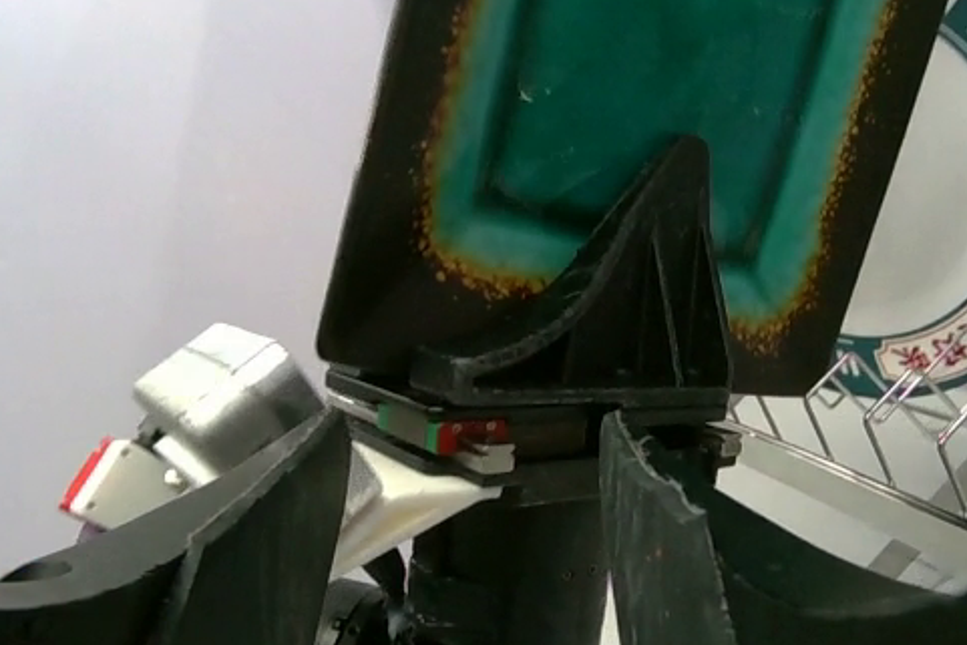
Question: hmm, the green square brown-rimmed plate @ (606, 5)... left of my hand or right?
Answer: Right

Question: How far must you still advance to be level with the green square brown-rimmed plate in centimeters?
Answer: 12.1 centimeters

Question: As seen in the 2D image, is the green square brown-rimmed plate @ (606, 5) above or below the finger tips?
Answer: Above

